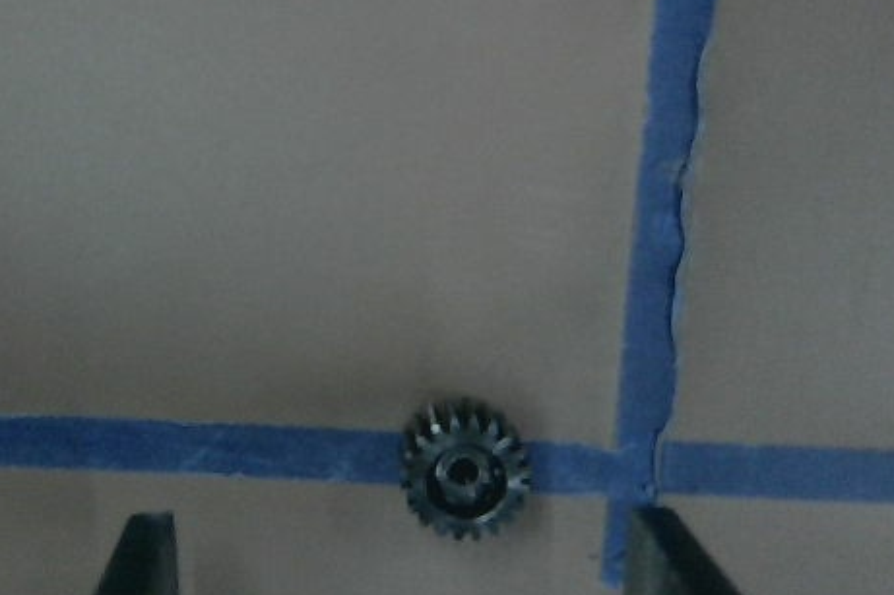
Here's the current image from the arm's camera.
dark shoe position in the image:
Can't see any dark shoe
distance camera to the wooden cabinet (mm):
Wooden cabinet not found
